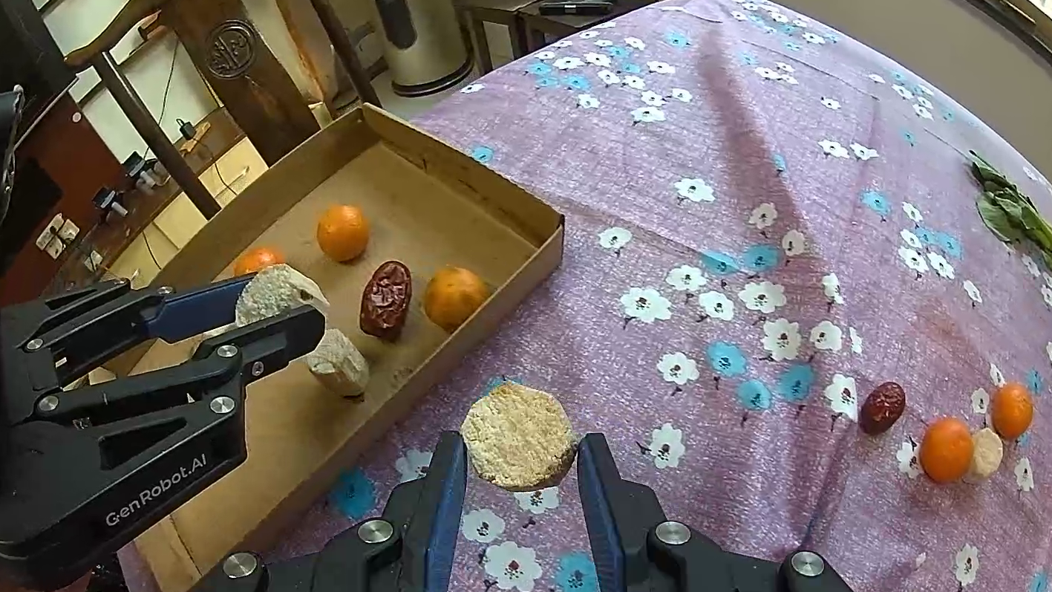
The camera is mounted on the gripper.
Suppose a toy car drives from the purple flowered cloth near [777, 244] straight to the photo's left side. Does it have to cross the middle of the photo? Yes.
Would nudging the camera leftward bring the purple flowered cloth near [777, 244] closer to the middle of the view? No.
